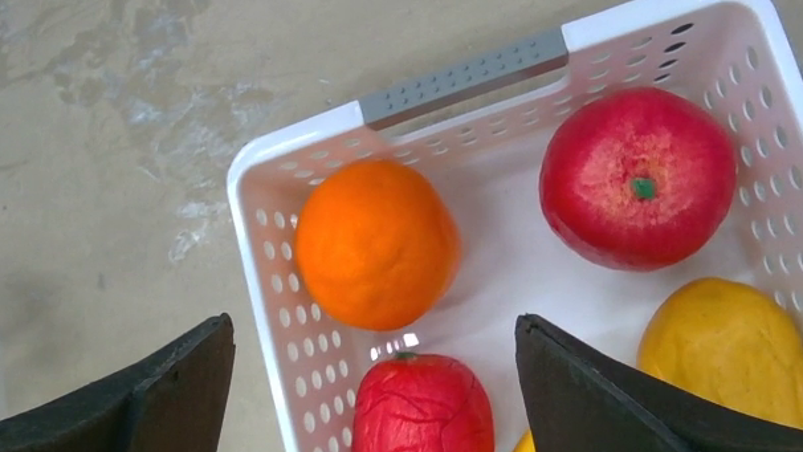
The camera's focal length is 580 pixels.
[request] Which side of the orange fruit at pixel (x=376, y=237), right or left, should a spoon go if it must sit between the orange fruit at pixel (x=376, y=237) and the red fruit at pixel (x=638, y=178) in the picture? Return JSON.
[reply] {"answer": "right"}
[request] From the camera's view, which way should the orange fruit at pixel (x=376, y=237) be slid if it is meant to get closer to the red fruit at pixel (x=638, y=178) sideways: right or left? Return JSON.
[reply] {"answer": "right"}
